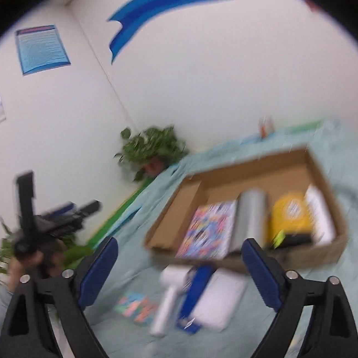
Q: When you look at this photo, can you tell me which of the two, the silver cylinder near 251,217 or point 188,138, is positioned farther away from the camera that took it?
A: point 188,138
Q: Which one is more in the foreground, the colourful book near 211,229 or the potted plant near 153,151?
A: the colourful book
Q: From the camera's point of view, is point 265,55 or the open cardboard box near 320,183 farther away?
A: point 265,55
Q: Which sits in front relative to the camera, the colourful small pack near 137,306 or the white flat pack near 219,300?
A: the white flat pack
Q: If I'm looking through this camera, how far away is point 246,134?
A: 39.0 in
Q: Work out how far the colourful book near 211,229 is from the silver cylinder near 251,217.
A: 4.8 in
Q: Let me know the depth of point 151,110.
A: 45.1 in
